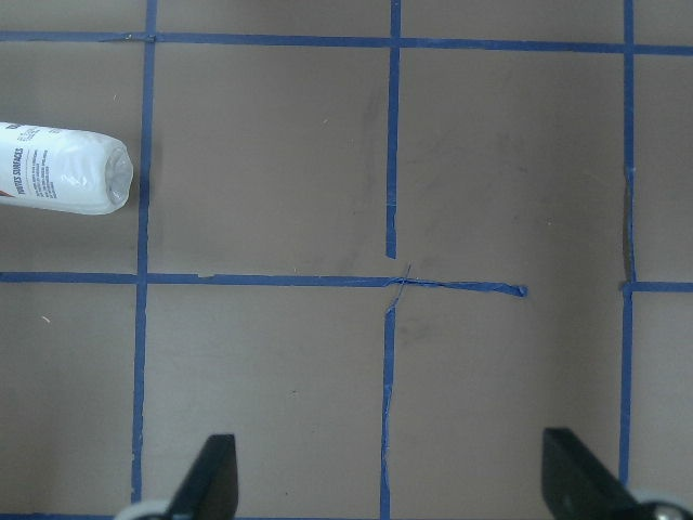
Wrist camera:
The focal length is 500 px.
Find out if the point at (450, 134) is farther than 0.3 metres from the camera
Write 1 for yes and 0 for no. Answer: 1
Tell me how far it is between the point at (624, 194) and the point at (4, 418). Answer: ~0.654 metres.
What depth would a depth sensor at the camera report for the point at (226, 40)? Answer: ~0.496 metres.
